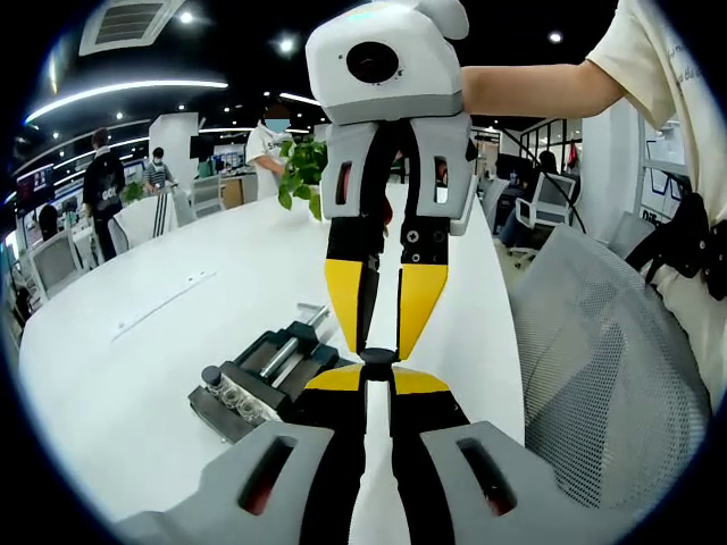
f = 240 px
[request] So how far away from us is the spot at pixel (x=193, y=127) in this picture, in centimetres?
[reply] 349.5
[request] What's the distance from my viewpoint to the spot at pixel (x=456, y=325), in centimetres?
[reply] 31.6
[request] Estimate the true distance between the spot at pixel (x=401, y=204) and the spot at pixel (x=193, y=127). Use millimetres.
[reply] 5410
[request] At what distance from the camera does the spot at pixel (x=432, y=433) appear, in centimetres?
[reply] 5.6
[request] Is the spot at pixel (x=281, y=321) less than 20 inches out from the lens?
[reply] Yes.
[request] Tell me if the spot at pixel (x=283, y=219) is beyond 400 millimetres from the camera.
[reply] Yes.
